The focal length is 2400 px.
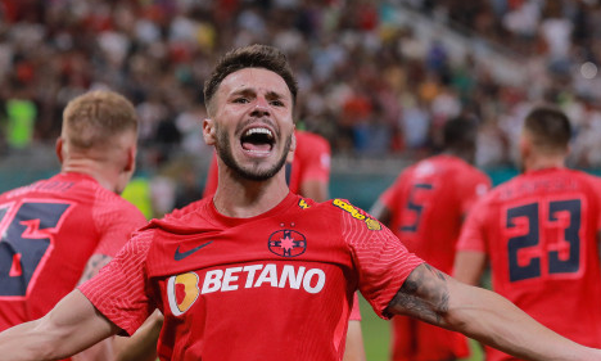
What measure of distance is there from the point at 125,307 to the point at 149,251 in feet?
0.70

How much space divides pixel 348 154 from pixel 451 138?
104ft

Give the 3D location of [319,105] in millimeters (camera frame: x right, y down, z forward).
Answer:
(392, -1569, 50500)

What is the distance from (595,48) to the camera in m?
67.2

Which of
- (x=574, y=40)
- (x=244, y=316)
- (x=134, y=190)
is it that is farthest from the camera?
(x=574, y=40)

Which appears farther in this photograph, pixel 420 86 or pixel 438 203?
pixel 420 86

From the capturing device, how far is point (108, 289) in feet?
24.4

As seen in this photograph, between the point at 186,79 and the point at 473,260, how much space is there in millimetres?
37016

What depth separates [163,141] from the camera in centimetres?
4581

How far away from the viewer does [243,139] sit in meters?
7.54

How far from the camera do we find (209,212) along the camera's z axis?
25.2 feet

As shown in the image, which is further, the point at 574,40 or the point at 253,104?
the point at 574,40

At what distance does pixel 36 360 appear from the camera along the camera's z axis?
7263mm

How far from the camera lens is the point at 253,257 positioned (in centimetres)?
730

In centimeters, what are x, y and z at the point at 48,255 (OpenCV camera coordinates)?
(-96, 28, 908)

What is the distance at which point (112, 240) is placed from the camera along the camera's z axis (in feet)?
29.7

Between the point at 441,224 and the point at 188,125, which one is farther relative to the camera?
the point at 188,125

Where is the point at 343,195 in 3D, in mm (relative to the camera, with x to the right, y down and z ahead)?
(863, 309, 48087)

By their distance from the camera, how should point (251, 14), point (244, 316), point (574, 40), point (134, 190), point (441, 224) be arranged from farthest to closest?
point (574, 40)
point (251, 14)
point (134, 190)
point (441, 224)
point (244, 316)

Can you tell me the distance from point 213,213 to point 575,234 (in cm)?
540

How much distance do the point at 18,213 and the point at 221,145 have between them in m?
1.92

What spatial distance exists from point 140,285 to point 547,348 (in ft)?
4.37

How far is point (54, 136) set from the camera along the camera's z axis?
44.1 metres
